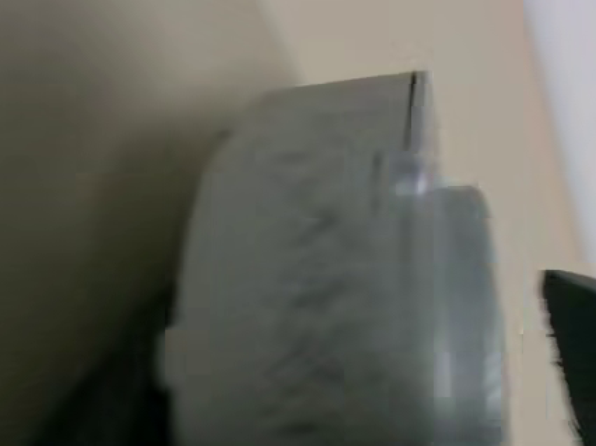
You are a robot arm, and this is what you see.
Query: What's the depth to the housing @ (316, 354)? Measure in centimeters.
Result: 6.1 centimeters
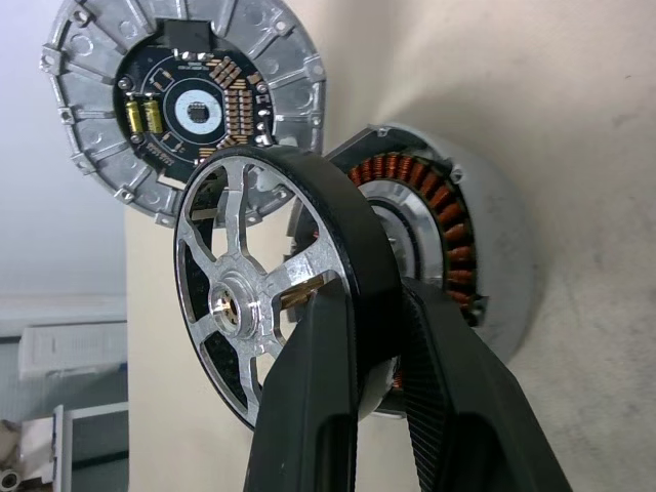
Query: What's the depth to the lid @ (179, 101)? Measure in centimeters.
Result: 13.8 centimeters
